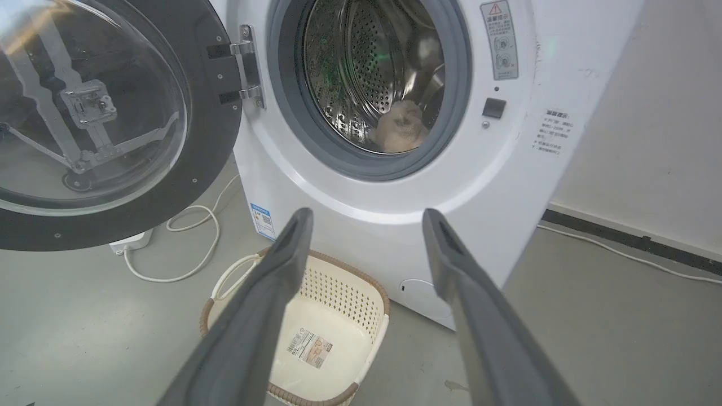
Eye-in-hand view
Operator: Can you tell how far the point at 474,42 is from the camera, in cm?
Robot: Approximately 31.0 cm
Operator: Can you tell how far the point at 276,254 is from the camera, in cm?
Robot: Approximately 8.6 cm
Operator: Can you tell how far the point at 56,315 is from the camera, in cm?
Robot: Approximately 61.3 cm
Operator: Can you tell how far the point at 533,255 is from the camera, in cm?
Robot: Approximately 79.0 cm
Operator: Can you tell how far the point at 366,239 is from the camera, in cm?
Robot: Approximately 56.1 cm
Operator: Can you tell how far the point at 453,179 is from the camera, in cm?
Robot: Approximately 41.3 cm
